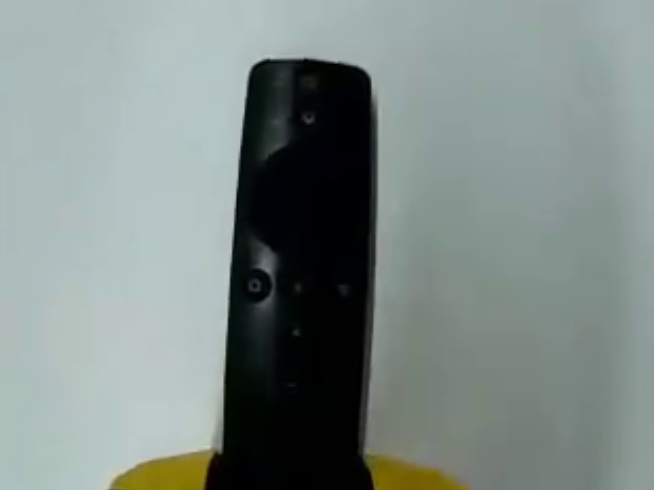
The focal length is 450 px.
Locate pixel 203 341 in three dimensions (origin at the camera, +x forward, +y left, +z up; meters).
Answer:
(0.126, 0.036, -0.029)

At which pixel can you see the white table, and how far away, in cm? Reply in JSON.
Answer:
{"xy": [608, 115], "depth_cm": 14.2}

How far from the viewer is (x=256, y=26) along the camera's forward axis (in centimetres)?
13.9

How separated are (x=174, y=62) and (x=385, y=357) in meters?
0.118

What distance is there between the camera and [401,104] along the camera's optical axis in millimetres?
138

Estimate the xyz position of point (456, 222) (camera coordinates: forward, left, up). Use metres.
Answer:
(0.134, -0.040, 0.007)

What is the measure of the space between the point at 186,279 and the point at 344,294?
49mm

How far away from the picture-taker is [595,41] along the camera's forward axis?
5.76 inches

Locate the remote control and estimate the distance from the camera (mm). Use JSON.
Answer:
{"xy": [302, 305], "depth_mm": 110}

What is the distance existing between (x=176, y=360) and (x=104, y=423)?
1.34 inches

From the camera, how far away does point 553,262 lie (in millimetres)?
135

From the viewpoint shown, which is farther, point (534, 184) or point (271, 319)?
point (534, 184)

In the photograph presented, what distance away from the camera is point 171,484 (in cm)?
8.5

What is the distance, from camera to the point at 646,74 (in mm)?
147

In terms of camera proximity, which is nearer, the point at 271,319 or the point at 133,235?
the point at 271,319

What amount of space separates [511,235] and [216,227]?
92 millimetres

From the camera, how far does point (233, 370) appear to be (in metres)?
0.108

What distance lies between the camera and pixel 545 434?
12.8cm
